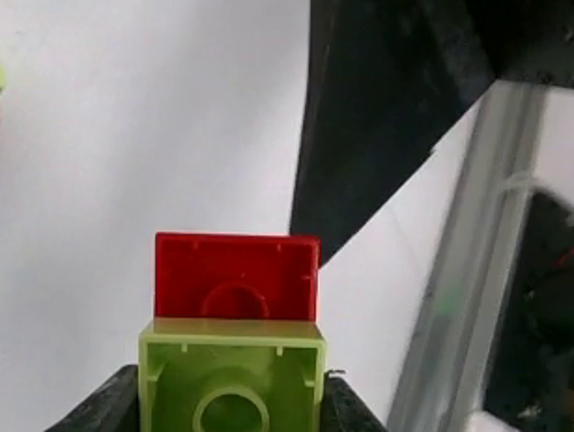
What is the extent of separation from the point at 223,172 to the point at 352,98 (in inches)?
11.42

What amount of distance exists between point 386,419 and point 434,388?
0.052 metres

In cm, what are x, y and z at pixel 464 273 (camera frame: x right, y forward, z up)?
(13.6, 56.7, -4.5)

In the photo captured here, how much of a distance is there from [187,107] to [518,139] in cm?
31.1

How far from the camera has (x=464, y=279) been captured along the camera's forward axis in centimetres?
56.5

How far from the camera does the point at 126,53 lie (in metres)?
0.460

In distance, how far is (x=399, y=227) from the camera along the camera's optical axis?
541 millimetres

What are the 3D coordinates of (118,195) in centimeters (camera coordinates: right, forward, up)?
(-9.9, 43.3, 1.2)

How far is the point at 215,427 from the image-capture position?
12.7 centimetres

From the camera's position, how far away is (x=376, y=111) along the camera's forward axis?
19.6 centimetres

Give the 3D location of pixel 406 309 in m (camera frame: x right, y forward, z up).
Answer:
(0.085, 0.525, -0.067)

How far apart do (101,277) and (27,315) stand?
0.155 ft

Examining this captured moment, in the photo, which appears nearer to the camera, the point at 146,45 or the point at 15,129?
the point at 15,129

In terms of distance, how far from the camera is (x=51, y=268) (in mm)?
400

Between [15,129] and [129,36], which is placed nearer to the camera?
[15,129]

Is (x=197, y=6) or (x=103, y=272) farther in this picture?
(x=197, y=6)

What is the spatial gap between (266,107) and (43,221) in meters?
0.174

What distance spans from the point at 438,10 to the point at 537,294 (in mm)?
416

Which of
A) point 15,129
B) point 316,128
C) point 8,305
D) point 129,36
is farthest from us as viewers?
point 129,36

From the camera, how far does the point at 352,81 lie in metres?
0.189

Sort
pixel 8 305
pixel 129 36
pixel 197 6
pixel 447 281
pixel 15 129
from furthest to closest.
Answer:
pixel 447 281, pixel 197 6, pixel 129 36, pixel 15 129, pixel 8 305

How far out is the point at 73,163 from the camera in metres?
0.423

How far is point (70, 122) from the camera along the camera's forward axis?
1.408ft
